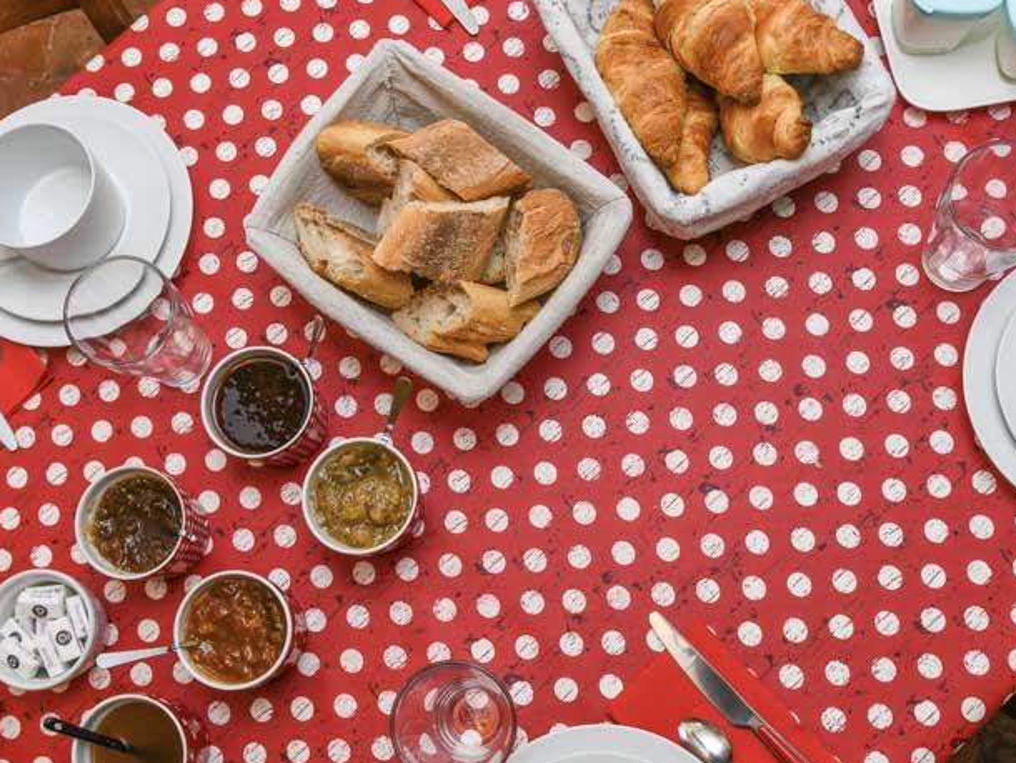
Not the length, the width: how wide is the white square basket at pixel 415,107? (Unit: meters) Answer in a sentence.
The width across the white square basket at pixel 415,107 works out to 0.262 meters.
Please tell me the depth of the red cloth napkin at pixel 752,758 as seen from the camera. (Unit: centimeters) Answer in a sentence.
In camera coordinates, the red cloth napkin at pixel 752,758 has a depth of 114.7 centimeters.
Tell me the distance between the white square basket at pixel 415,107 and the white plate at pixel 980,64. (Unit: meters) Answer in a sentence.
A string stretched from the white square basket at pixel 415,107 to the white plate at pixel 980,64 would measure 0.476 meters.
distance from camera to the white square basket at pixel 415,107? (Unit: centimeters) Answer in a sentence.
Seen from the camera, the white square basket at pixel 415,107 lies at a depth of 119.9 centimeters.
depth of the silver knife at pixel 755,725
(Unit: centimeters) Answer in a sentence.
The camera is separated from the silver knife at pixel 755,725 by 114.7 centimeters.
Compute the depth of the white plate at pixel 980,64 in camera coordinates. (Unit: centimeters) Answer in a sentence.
Relative to the camera, the white plate at pixel 980,64 sits at a depth of 122.1 centimeters.
